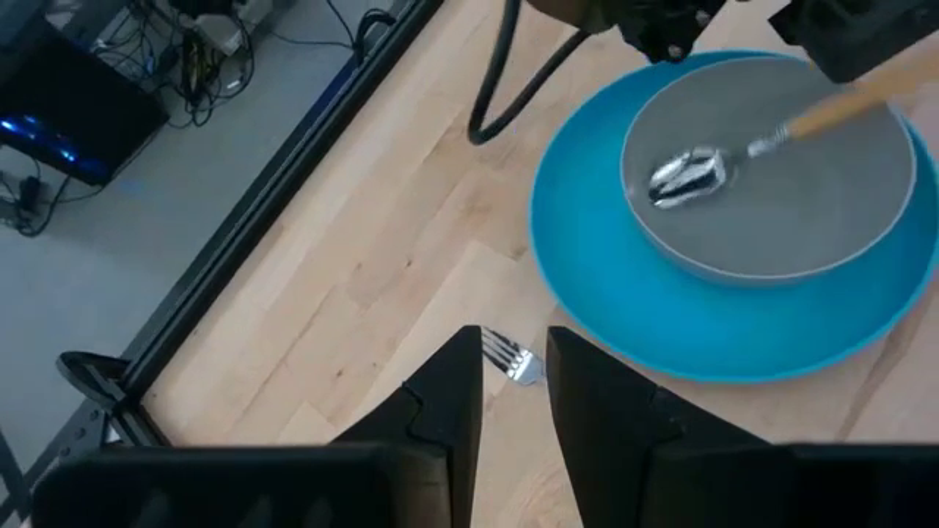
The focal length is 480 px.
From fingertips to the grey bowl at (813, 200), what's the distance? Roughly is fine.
From the end effector fingertips to the grey bowl at (813, 200) it is 0.31 m.
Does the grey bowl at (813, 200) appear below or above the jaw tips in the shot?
In the shot, the grey bowl at (813, 200) is above the jaw tips.
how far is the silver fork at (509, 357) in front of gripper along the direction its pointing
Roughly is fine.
Measured along the approach axis, the fingertips are short of the silver fork at (509, 357) by 0.22 m.
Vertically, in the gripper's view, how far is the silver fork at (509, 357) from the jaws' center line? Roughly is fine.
Viewed through the wrist-mounted camera, the silver fork at (509, 357) is displaced vertically from the gripper's boresight by 0.13 m down.
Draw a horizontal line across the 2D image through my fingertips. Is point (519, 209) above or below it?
Point (519, 209) appears above the fingertips in the 2D image.
